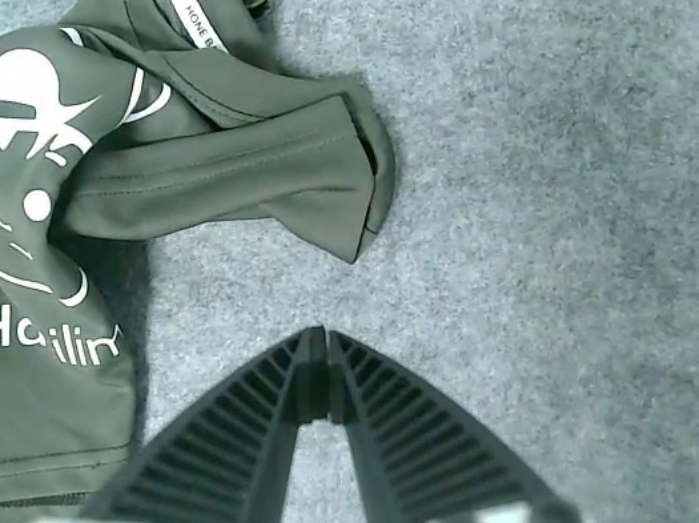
### The sleeve seen at <270, 178> is less than 50 centimeters from camera, true? (Y/N)
Y

### Please tell me the depth of the point at <534, 29> as seen from the camera.
26.1 centimeters

### Depth reading at the point at <519, 417>?
27.1 centimeters

### From where this photo was taken, how far away is the point at <445, 16>?
26.4 centimeters

### Depth estimate for the point at <698, 390>, please.
26.3 centimeters

### I'd like the distance from the camera to the point at <469, 236>.
26.8 centimeters

### If I'm looking through this camera, how far away is the point at <446, 113>?
26.6 centimeters

